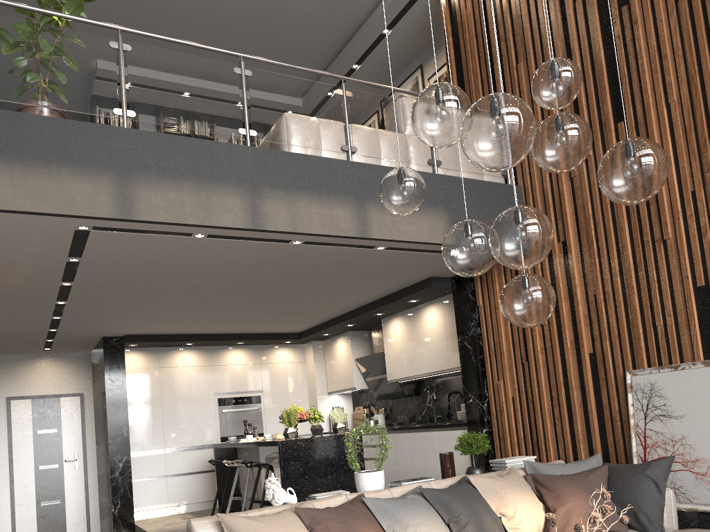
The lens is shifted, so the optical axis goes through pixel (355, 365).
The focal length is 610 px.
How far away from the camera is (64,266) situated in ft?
15.2

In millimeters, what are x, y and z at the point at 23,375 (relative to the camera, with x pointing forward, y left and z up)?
(8517, 4646, -156)

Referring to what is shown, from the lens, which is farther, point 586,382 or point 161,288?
point 161,288

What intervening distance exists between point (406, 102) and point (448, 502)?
333cm

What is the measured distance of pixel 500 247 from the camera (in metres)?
2.24

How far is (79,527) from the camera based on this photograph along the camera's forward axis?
8.59 meters

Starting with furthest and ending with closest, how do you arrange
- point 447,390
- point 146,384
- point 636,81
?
1. point 146,384
2. point 447,390
3. point 636,81

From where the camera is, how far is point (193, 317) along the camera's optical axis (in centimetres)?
708

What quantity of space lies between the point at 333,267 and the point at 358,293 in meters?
1.21

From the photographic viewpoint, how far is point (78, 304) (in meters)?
5.89

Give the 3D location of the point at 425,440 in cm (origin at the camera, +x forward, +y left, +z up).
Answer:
(678, -79, -84)

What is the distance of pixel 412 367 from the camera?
725cm

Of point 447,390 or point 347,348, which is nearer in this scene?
point 447,390

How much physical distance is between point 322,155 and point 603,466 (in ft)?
10.2

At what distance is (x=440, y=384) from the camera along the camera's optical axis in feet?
24.5

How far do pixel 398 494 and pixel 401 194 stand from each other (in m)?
2.21

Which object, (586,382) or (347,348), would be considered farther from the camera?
(347,348)

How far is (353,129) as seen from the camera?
15.7 feet

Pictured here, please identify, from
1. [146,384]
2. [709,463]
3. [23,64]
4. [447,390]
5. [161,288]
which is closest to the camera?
[23,64]

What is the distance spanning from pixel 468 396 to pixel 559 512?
2166mm

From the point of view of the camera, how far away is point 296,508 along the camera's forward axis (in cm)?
341

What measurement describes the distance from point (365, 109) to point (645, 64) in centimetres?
207

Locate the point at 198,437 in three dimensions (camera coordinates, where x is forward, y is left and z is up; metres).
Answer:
(8.52, 2.20, -1.02)
